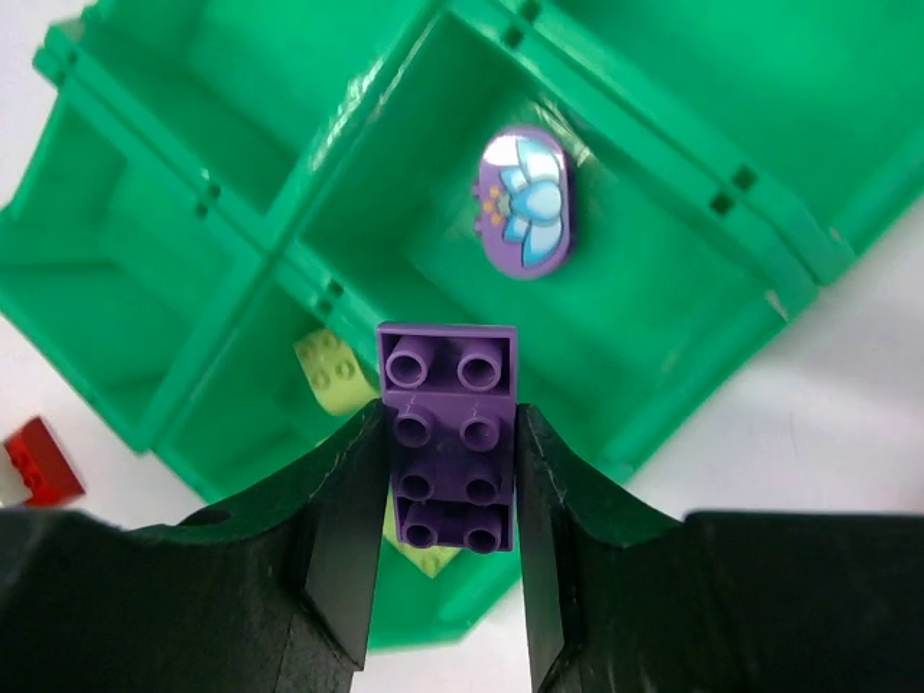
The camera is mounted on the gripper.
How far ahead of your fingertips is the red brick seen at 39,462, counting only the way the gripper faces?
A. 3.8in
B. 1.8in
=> A
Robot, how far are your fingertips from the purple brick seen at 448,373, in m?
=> 0.016m
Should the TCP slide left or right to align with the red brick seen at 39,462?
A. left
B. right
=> A
